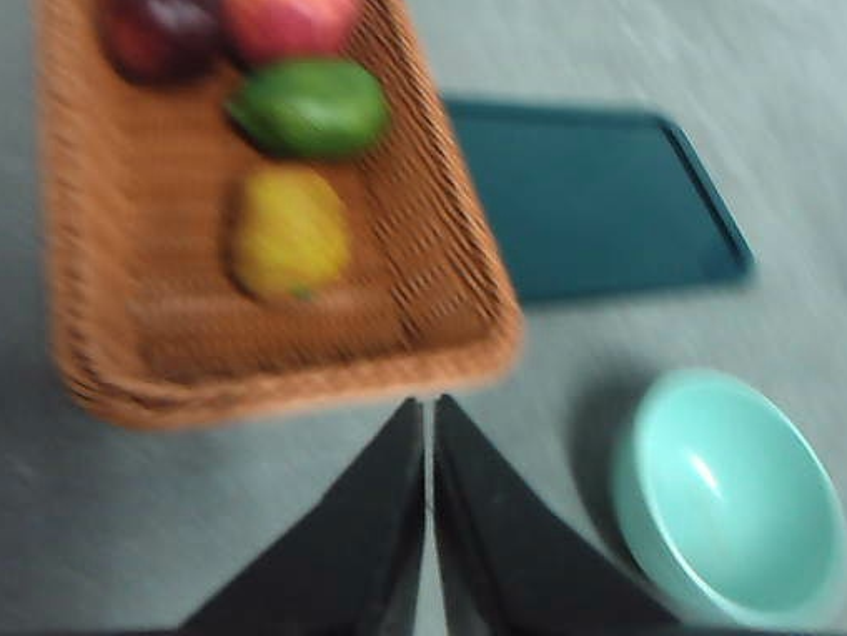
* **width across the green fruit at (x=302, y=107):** 5.2 cm
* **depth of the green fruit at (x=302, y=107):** 38.2 cm
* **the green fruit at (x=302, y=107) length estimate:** 8.4 cm
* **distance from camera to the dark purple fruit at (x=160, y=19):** 36.7 cm
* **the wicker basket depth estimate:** 33.4 cm
